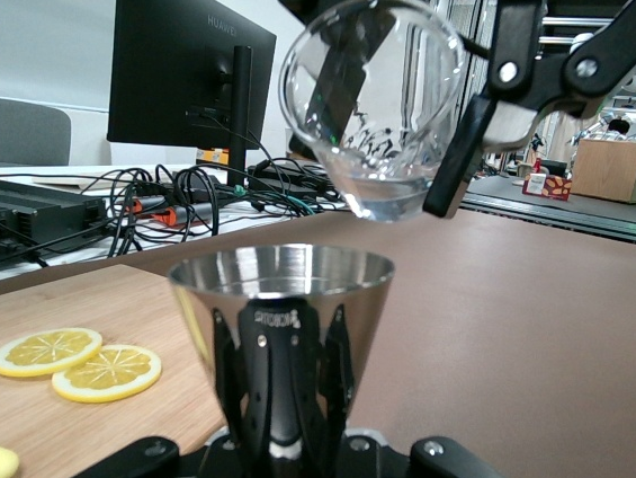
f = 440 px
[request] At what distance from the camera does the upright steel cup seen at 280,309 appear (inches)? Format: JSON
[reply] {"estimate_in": 3.2}
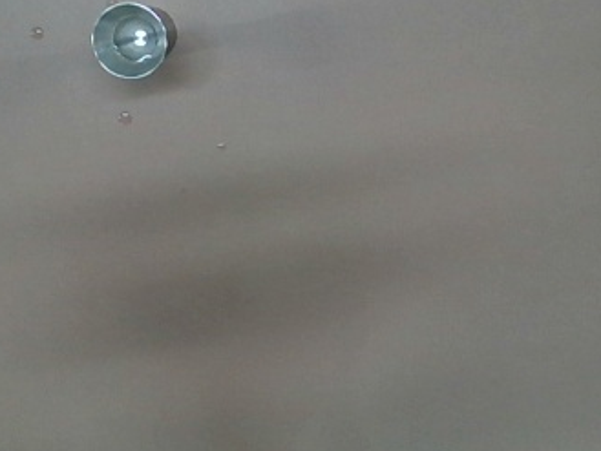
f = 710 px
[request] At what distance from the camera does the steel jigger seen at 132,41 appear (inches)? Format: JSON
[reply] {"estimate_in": 17.4}
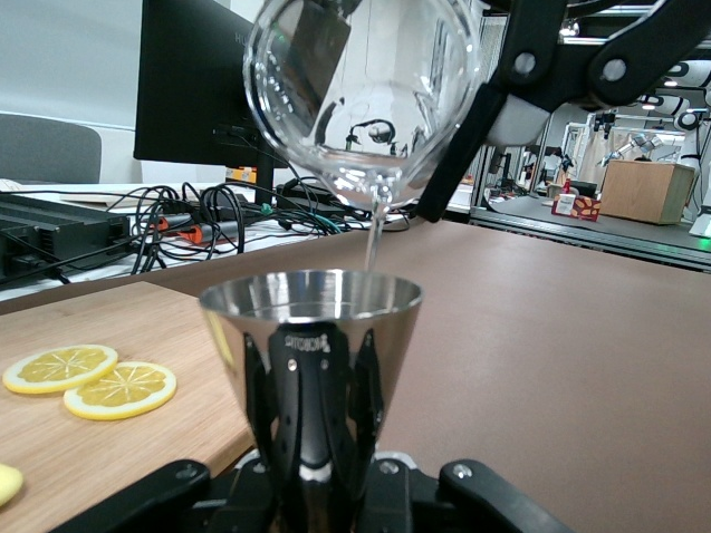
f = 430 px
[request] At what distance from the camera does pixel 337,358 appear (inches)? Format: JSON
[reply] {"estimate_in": 3.3}
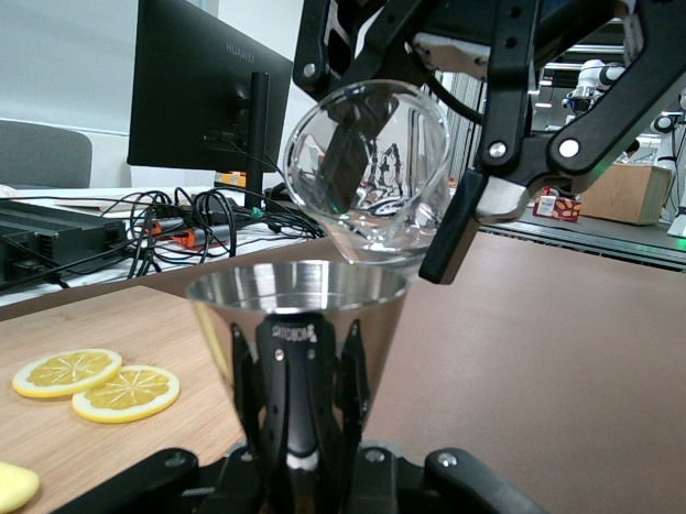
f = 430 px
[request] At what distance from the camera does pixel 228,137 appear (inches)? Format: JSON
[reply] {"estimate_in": 39.6}
